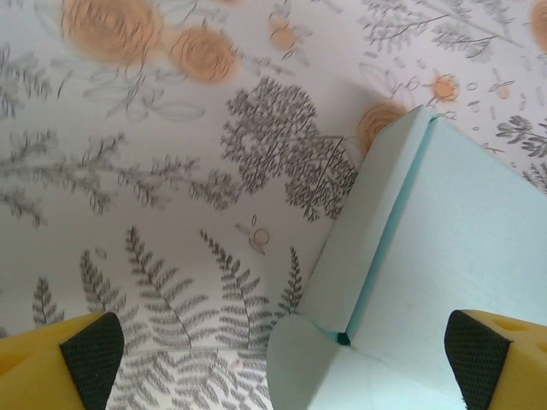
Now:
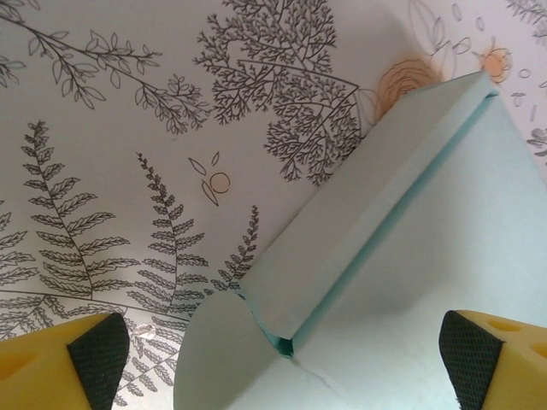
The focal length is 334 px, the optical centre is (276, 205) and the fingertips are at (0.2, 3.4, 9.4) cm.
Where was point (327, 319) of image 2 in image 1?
[367, 309]
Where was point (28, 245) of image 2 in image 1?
[141, 316]
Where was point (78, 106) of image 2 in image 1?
[154, 210]
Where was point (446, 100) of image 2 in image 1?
[402, 134]
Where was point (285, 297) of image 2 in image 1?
[332, 302]
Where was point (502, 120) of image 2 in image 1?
[452, 133]
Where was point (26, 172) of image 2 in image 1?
[130, 265]
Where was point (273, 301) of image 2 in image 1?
[324, 309]
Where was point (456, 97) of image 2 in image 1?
[407, 131]
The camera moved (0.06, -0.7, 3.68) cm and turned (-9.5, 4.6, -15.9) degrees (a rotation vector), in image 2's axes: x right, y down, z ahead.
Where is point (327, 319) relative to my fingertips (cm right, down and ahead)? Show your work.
In image 1: (367, 309)
Lens distortion: small
With the camera's turn undone = (367, 309) rotated by (9.5, -4.6, 15.9) degrees = (313, 266)
Parallax in y = 266 − 319 = -53 px
Pixels from centre = 266 − 205 = 61 px
Depth = (focal length × move down − pixels from centre × move ahead) ÷ parallax = (334 × (-0.7) − 61 × 3.68) ÷ (-53) = (-233.8 − 224.48) ÷ (-53) = -458.28 ÷ (-53) = 8.6 cm
Right of the camera = (x − centre x) × depth ÷ focal length = (327 − 276) × 8.6 ÷ 334 = 1.3 cm
Down from the camera = (y − centre y) × depth ÷ focal length = (319 − 205) × 8.6 ÷ 334 = 2.9 cm
Offset = (right, down, depth) − fingertips = (1.3, 2.9, 8.6) − (0.2, 3.4, 9.4) = (1.1, -0.5, -0.8) cm
If I closed now, would that point be between the fingertips? yes
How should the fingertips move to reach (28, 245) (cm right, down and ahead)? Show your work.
In image 1: (141, 316)
Lens distortion: small
With the camera's turn undone = (141, 316) rotated by (9.5, -4.6, 15.9) degrees = (96, 216)
Parallax in x = 96 − 28 = 68 px
Pixels from centre = 96 − 276 = -180 px
Depth = (focal length × move right − pixels from centre × move ahead) ÷ parallax = (334 × 0.06 − (-180) × 3.68) ÷ 68 = (20.04 − (-662.4)) ÷ 68 = 682.44 ÷ 68 = 10.0 cm
Right of the camera = (x − centre x) × depth ÷ focal length = (28 − 276) × 10.0 ÷ 334 = -7.4 cm
Down from the camera = (y − centre y) × depth ÷ focal length = (245 − 205) × 10.0 ÷ 334 = 1.2 cm
Offset = (right, down, depth) − fingertips = (-7.4, 1.2, 10.0) − (0.2, 3.4, 9.4) = (-7.6, -2.2, 0.6) cm
If I closed now, would that point be between the fingertips? no
